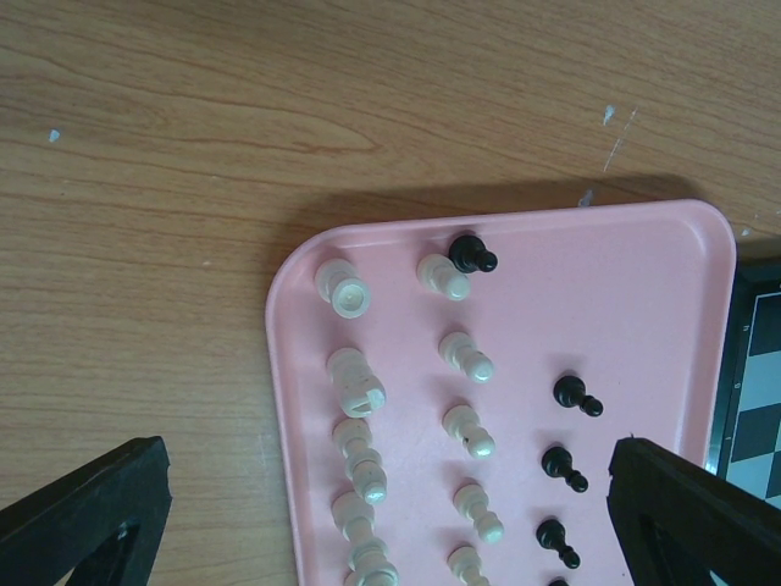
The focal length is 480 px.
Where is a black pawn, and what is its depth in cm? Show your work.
Location: (467, 253)
Edge pixels: (455, 240), (486, 271)
Size in pixels = √((486 - 455)² + (271 - 240)²) = 44 px
True size ≈ 1.8 cm
Depth = focal length × true size / size in pixels = 480 × 1.8 / 44 = 19.6 cm
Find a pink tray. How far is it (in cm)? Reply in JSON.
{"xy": [611, 296], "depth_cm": 22.6}
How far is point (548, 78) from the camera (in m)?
0.194
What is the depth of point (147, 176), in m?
0.164
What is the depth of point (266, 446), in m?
0.201
